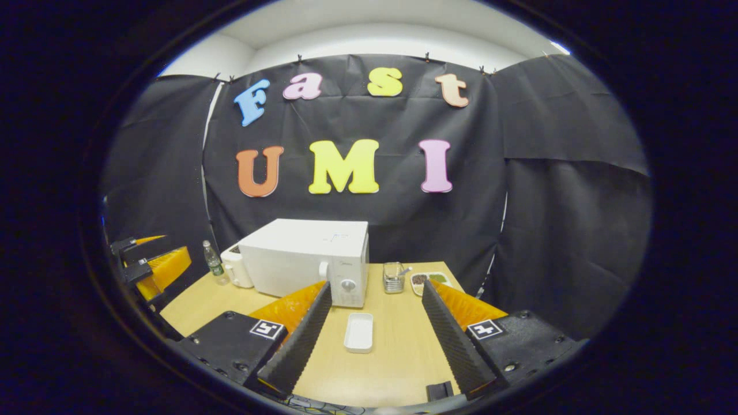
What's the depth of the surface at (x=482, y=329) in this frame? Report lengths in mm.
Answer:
Approximately 61 millimetres
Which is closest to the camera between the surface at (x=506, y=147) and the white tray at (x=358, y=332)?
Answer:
The white tray at (x=358, y=332)
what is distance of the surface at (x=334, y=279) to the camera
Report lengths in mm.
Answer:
Approximately 487 millimetres
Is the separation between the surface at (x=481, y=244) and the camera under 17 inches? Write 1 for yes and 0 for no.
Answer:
0
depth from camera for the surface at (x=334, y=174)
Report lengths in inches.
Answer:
Approximately 35.9 inches
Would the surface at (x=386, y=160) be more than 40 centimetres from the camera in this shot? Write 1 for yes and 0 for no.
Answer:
1
